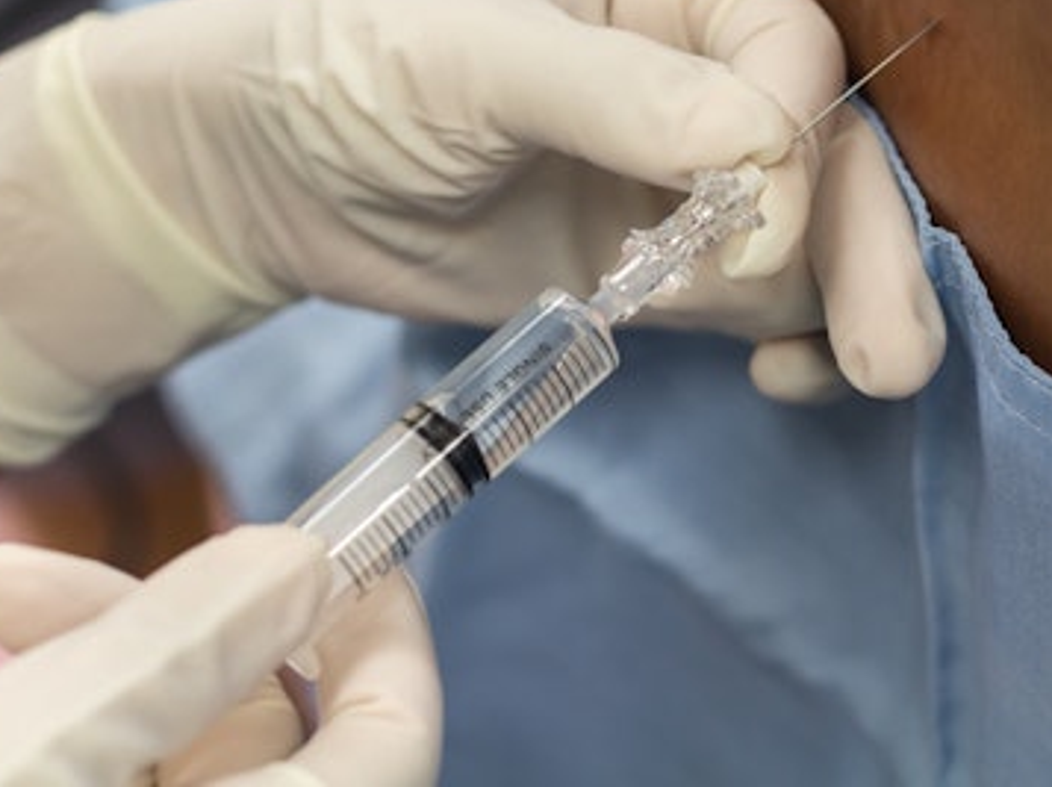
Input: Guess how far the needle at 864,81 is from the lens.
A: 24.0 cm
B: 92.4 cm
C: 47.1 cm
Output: C
